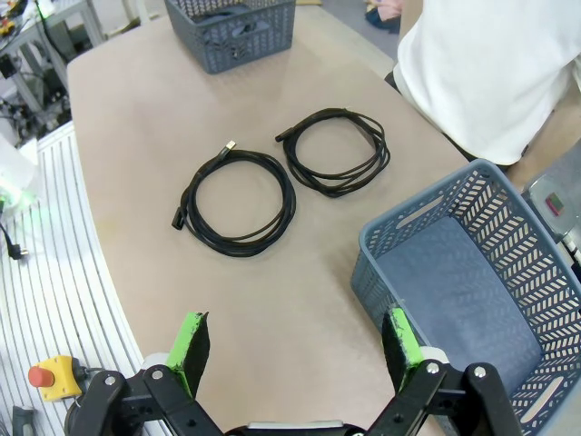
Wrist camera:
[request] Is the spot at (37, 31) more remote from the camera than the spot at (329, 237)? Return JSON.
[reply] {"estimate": true}
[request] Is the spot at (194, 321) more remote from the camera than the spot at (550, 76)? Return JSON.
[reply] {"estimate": false}
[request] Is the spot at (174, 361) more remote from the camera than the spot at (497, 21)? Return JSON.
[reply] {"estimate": false}
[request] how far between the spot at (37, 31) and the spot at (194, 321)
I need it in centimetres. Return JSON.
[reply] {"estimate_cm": 209.9}
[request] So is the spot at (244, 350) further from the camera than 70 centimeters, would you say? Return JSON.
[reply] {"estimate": false}
